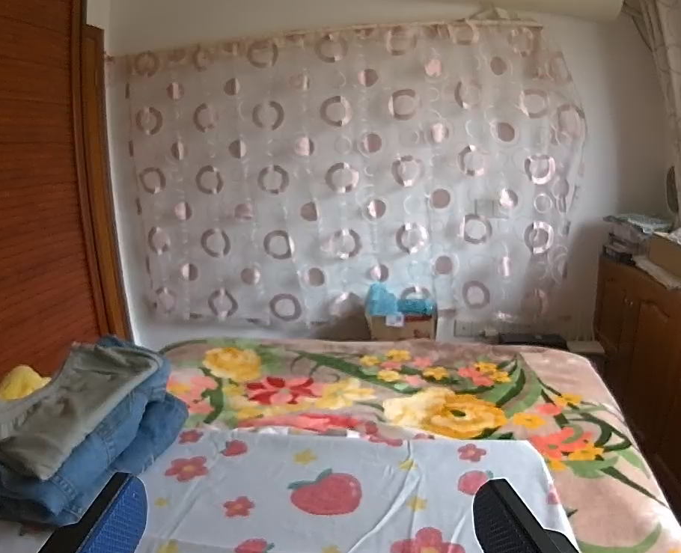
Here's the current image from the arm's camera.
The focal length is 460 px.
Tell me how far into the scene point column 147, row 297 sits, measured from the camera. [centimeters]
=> Roughly 235.7 cm from the viewpoint.
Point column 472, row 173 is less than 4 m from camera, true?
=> Yep
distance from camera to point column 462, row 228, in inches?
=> The depth is 82.9 in.
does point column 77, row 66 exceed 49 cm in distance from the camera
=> Yep
